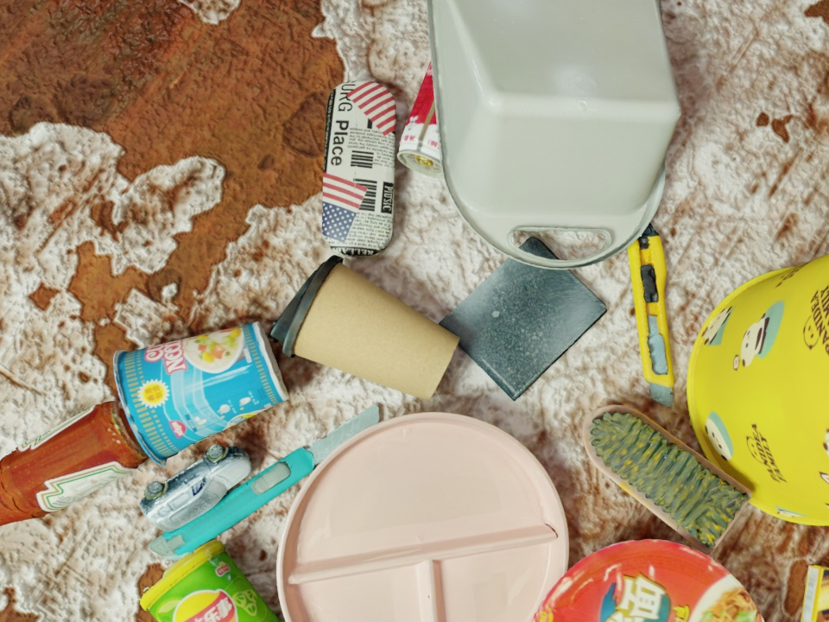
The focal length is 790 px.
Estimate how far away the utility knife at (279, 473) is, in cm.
66.6
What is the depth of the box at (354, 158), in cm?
70.8
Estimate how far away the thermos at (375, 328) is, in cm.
65.9
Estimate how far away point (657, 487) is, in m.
0.622
